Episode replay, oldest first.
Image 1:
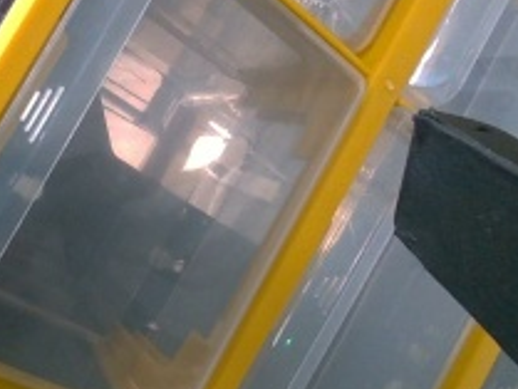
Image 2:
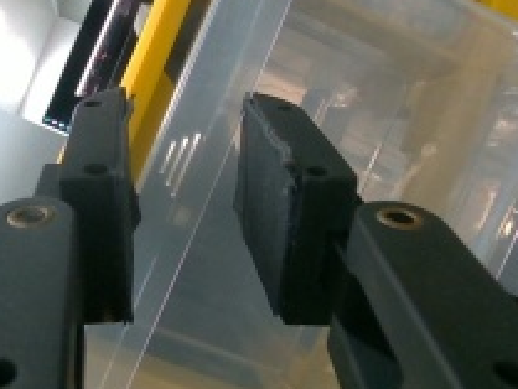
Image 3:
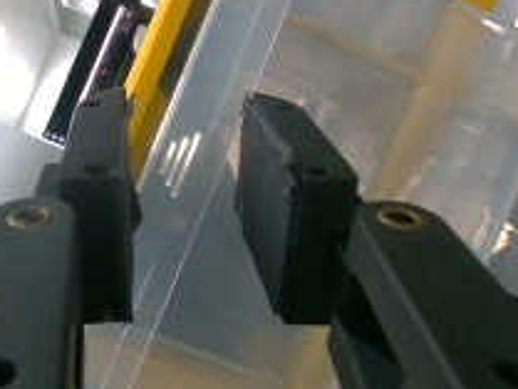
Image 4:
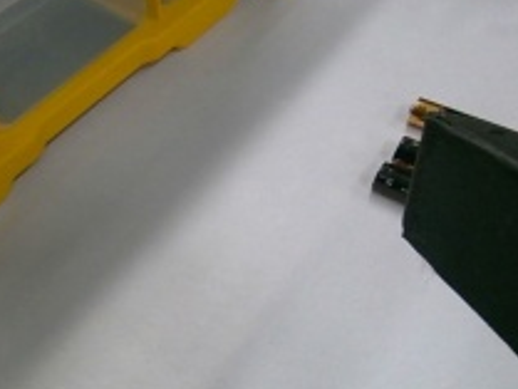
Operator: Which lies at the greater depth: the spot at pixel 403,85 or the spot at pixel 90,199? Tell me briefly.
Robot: The spot at pixel 403,85 is deeper.
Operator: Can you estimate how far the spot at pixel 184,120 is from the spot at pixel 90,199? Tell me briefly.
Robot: ~6.9 centimetres
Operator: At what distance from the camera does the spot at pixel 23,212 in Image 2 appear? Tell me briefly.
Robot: 7.5 centimetres.
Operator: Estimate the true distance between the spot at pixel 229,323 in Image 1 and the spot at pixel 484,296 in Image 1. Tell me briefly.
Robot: Somewhere around 7.5 centimetres.
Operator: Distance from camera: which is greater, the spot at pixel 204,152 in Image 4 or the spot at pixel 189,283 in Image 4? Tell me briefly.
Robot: Farther: the spot at pixel 204,152 in Image 4
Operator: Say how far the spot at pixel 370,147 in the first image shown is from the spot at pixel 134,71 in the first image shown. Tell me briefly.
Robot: About 7.5 centimetres.
